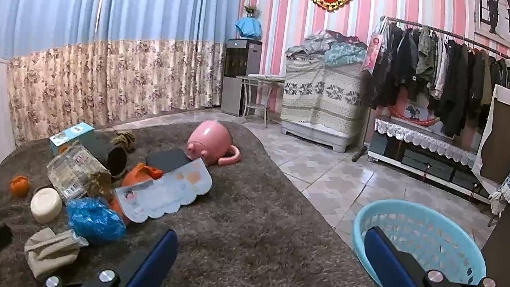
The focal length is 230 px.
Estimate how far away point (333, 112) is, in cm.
198.3
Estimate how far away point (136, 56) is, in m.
2.00
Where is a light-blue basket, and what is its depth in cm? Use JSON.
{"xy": [450, 237], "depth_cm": 31.1}
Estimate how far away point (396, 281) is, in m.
0.07
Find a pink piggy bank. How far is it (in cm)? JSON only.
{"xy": [210, 141], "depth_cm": 40.5}
